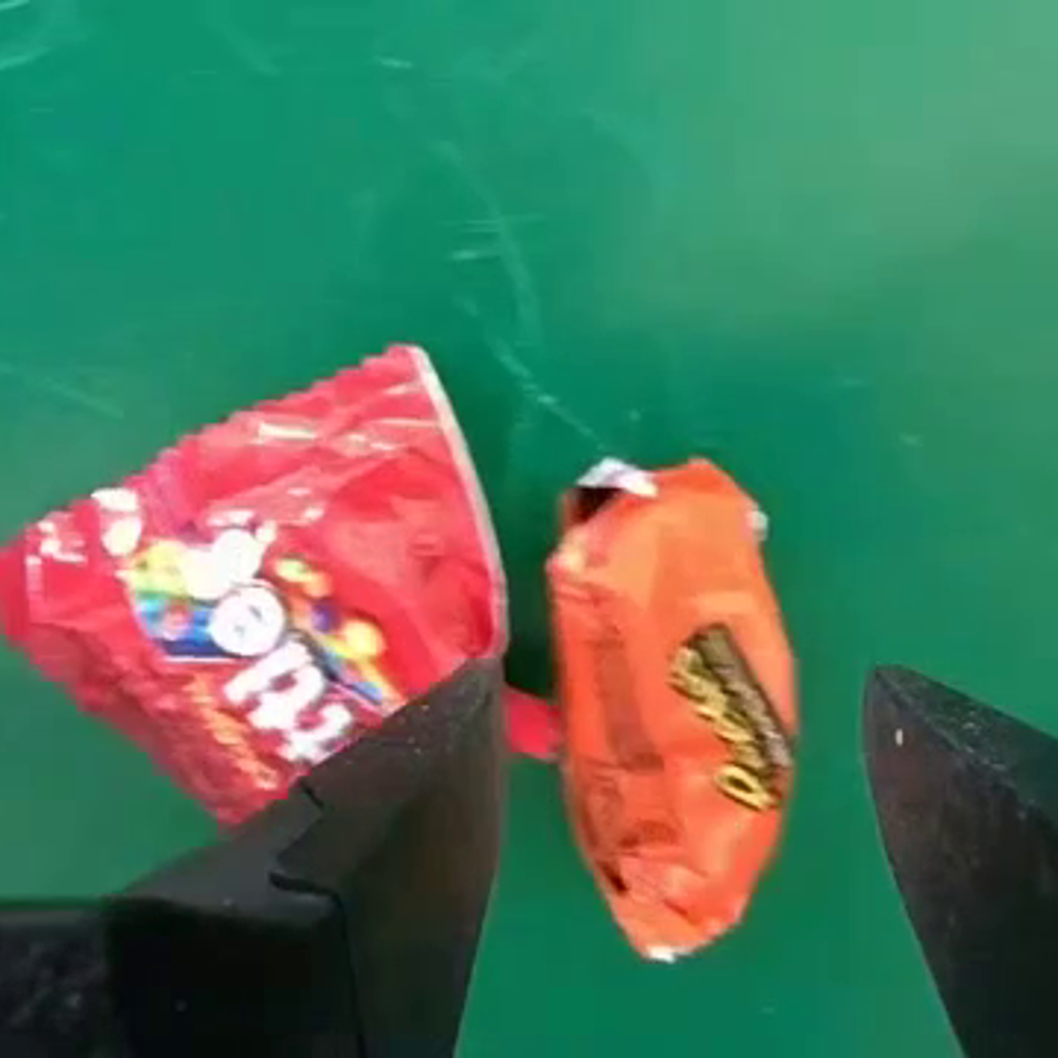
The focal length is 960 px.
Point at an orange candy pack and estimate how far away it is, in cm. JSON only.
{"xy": [674, 662], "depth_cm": 13.2}
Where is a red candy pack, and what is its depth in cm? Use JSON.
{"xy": [251, 598], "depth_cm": 13.3}
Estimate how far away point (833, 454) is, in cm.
15.3
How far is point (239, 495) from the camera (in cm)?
13.2
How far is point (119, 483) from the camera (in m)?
0.142
